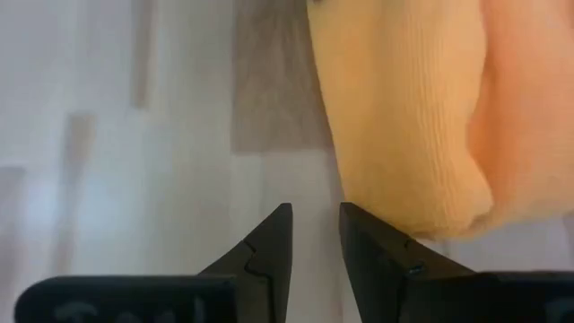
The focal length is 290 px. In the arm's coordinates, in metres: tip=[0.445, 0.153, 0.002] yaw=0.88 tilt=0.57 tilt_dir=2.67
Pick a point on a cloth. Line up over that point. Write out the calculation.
Cloth: at (445, 71)
Where the gripper would land: (317, 213)
Gap right in the picture ≈ 0.045 m
Gap up in the picture ≈ 0.048 m
Picture right, in the arm's axes = (cos(yaw), sin(yaw)) = (cos(0.88), sin(0.88)) = (0.637, 0.771)
Picture up, in the arm's axes = (-sin(yaw), cos(yaw)) = (-0.771, 0.637)
Move = gap right * picture right + gap up * picture up = 0.045 * (0.637, 0.771) + 0.048 * (-0.771, 0.637) = (-0.008, 0.065) m
Target = tip + move = (0.445, 0.153) + (-0.008, 0.065) = (0.437, 0.218) m
Length of the move = sqrt((-0.008)^2 + 0.065^2) = 0.065 m
Lined up to begin with (within 0.02 m)? 0.065 >= 0.02, so no
